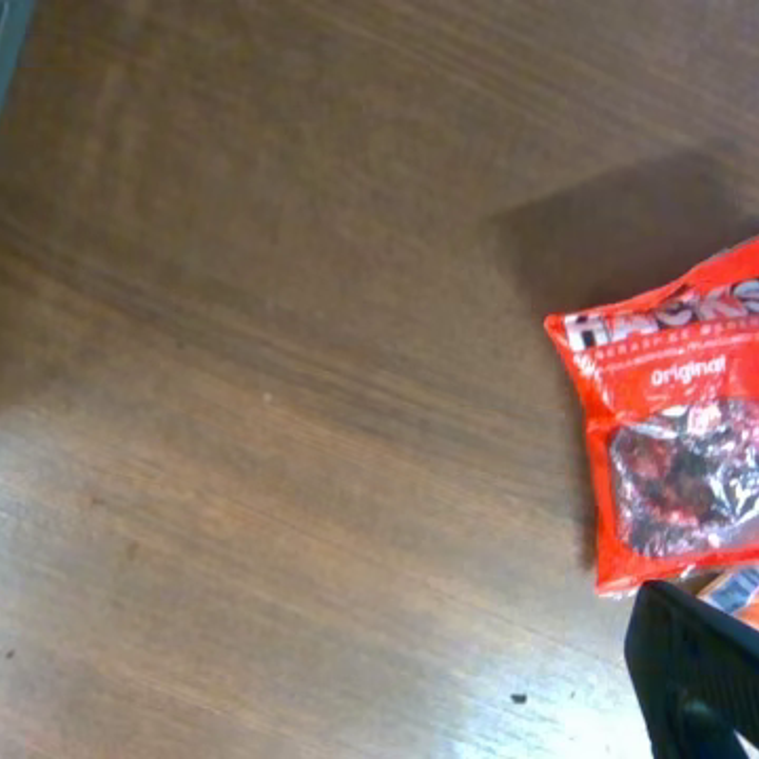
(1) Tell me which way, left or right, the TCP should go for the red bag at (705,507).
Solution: right
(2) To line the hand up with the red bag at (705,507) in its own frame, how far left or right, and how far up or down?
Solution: right 0.185 metres; down 0.114 metres
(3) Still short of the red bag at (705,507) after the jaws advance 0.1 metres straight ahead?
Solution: yes
